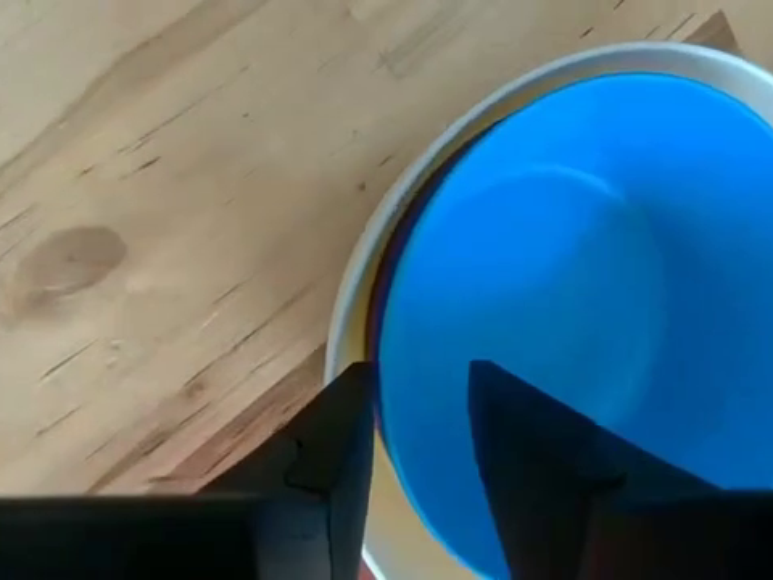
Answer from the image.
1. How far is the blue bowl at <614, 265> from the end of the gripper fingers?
8.5 cm
